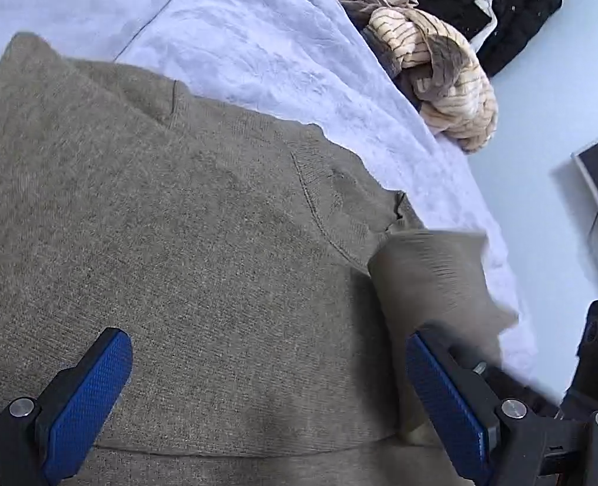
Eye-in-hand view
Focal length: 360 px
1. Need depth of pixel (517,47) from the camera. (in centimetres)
137.0 cm
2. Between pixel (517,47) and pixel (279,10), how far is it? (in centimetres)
165.5 cm
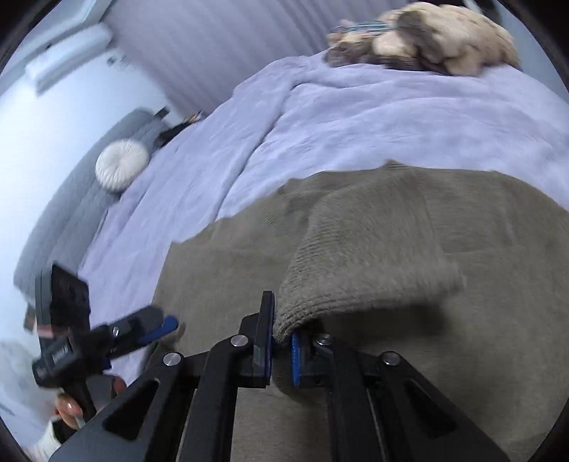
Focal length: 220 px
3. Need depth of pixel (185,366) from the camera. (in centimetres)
6.3 cm
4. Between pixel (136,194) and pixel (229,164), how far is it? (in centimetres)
80.9 cm
